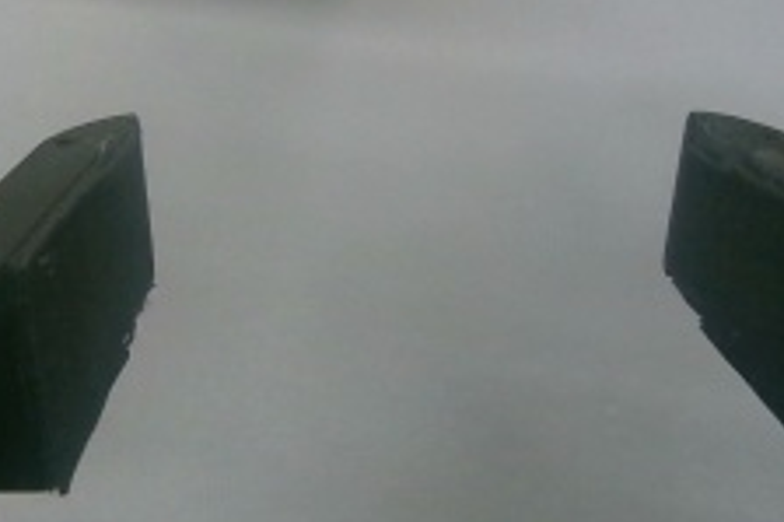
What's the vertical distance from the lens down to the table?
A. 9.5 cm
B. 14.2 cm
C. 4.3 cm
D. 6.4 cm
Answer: B. 14.2 cm
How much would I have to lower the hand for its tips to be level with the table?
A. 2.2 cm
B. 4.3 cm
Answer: B. 4.3 cm
